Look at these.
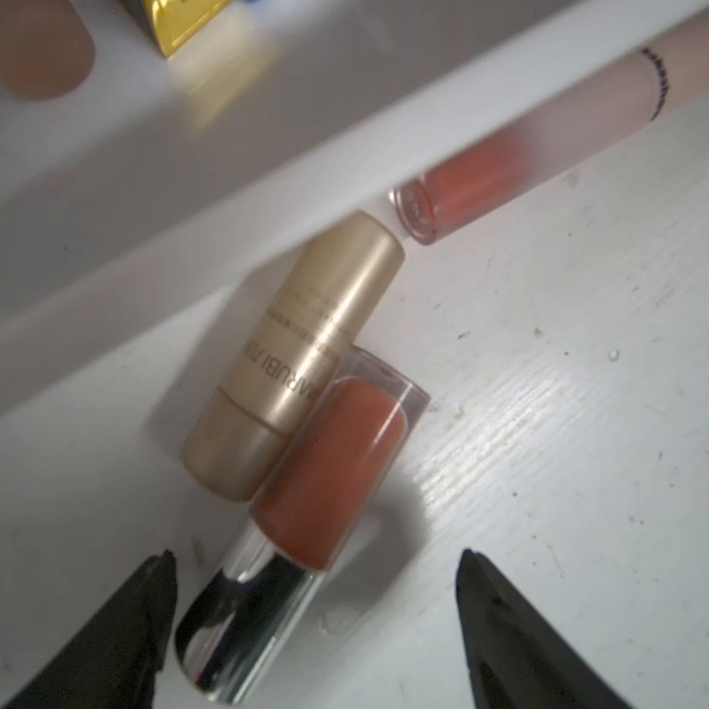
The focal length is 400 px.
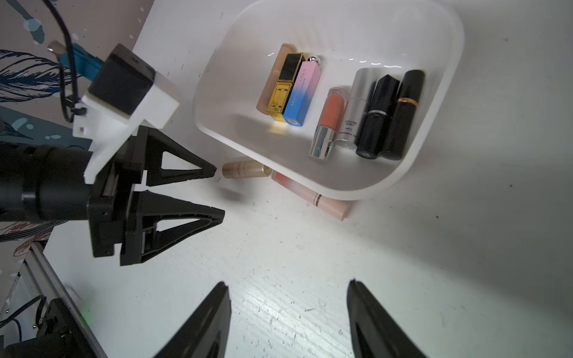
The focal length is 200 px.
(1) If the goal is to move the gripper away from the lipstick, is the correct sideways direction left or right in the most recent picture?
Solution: left
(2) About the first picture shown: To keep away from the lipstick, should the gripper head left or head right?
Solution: right
